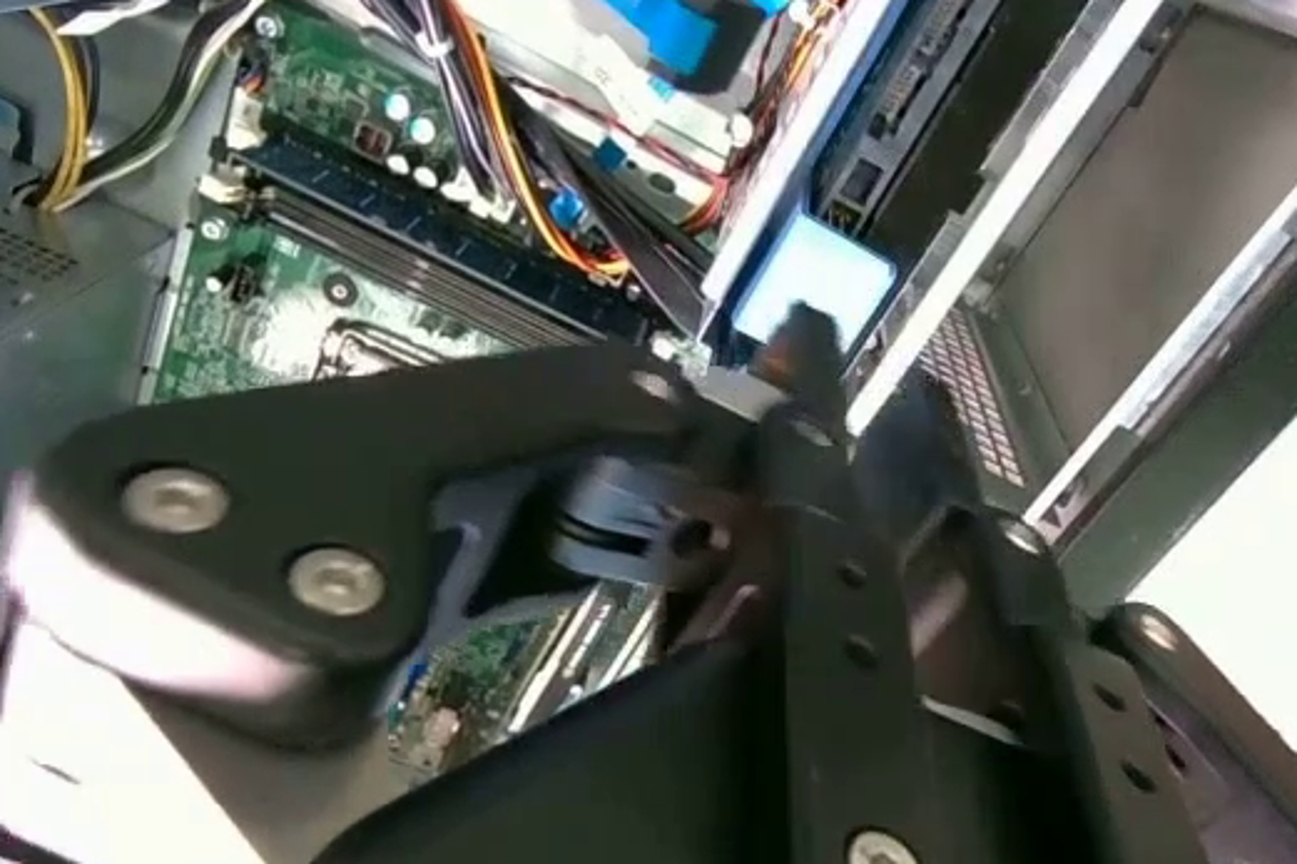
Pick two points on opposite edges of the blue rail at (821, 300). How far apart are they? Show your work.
True size ≈ 2.3 cm
Endpoints: (762, 265), (864, 326)
Size in the image = √((864 - 762)² + (326 - 265)²) = 119 px
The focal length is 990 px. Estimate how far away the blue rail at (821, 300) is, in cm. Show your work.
Distance from the camera = focal length × true size / size in the image = 990 × 2.3 / 119 = 19.1 cm
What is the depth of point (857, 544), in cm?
10.0
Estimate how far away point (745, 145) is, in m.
0.252
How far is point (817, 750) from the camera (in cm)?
7.2
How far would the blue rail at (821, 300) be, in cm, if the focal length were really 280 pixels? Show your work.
Distance from the camera = focal length × true size / size in the image = 280 × 2.3 / 119 = 5.4 cm
